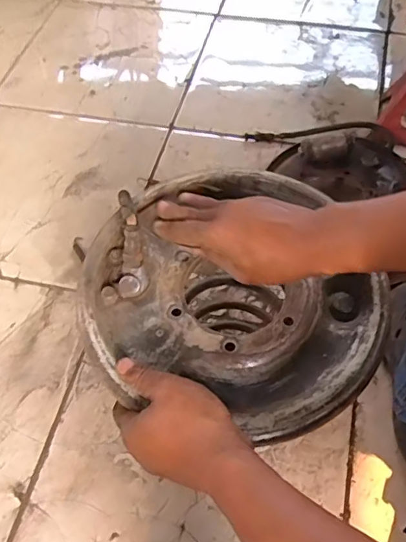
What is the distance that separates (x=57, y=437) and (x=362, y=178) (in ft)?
2.131

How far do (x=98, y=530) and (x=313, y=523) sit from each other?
1.429ft

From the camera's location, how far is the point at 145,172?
3.173 ft

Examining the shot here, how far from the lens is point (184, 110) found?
1054mm

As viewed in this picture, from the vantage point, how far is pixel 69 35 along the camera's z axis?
4.014 ft

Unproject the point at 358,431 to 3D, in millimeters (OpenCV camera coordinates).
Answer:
(213, 220, 681)

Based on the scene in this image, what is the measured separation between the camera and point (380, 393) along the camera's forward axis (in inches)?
27.92

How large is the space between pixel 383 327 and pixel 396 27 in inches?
42.34

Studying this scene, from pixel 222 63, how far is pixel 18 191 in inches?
20.40

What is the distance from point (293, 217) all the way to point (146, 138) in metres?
0.681

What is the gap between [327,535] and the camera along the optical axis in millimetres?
278

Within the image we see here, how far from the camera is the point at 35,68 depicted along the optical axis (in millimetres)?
1158

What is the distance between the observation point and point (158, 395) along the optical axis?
1.182 feet

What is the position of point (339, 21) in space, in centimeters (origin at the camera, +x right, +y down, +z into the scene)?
(32.8, -59.9, 123.3)

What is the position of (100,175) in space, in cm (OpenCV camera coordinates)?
(-18.9, -17.7, 95.8)

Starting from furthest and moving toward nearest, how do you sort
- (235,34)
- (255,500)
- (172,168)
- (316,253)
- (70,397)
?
1. (235,34)
2. (172,168)
3. (70,397)
4. (316,253)
5. (255,500)

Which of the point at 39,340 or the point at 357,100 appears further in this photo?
the point at 357,100

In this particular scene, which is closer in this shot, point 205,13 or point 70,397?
point 70,397

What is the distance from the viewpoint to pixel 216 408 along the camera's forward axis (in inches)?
14.06

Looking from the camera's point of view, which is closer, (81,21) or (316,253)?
(316,253)

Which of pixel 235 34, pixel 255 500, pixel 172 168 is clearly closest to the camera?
pixel 255 500

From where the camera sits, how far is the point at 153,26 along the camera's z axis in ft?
3.999

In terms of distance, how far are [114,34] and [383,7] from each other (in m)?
0.655
